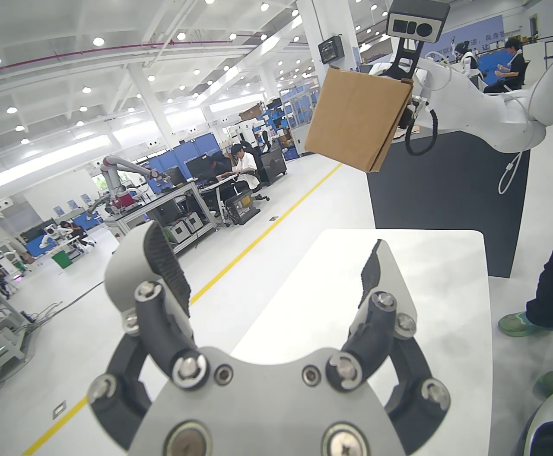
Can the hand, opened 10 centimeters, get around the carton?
yep
